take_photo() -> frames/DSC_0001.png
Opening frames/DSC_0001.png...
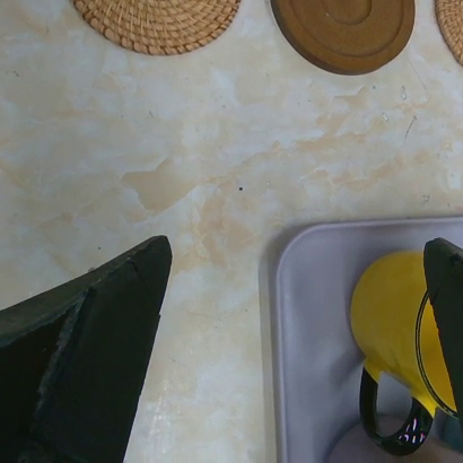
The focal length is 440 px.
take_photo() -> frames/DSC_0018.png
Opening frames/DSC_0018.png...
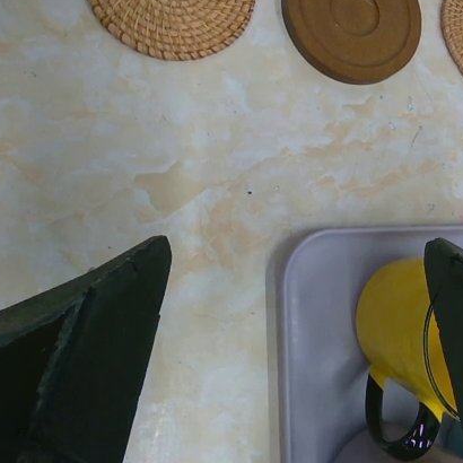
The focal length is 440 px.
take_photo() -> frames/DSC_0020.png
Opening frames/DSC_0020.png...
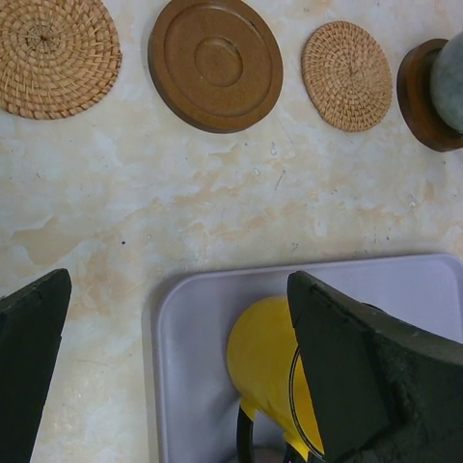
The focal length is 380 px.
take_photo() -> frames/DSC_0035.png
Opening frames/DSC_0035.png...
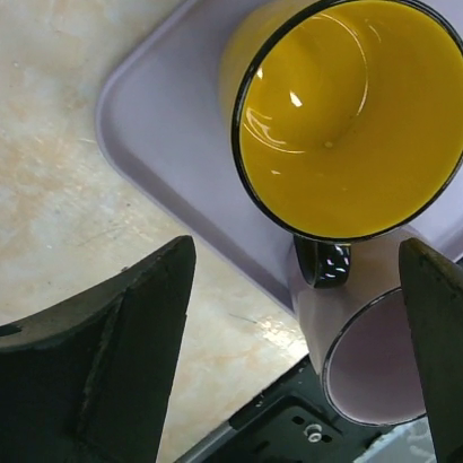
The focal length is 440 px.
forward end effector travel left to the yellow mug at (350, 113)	9.7 centimeters
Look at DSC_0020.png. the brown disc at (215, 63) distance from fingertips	20.4 centimeters
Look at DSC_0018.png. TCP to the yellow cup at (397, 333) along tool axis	1.7 centimeters
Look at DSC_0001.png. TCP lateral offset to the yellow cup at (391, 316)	5.3 centimeters right
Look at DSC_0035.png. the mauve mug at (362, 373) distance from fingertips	12.0 centimeters
